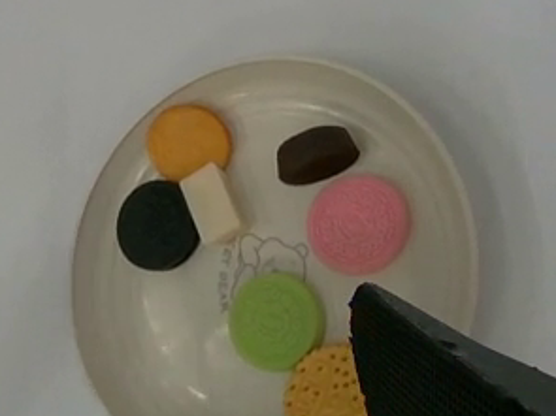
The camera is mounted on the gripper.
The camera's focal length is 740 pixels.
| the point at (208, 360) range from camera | 35.5 cm |
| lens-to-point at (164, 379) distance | 36.2 cm |
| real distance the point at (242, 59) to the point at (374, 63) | 7.0 cm |
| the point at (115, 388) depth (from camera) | 35.7 cm |
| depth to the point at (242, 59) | 38.8 cm |
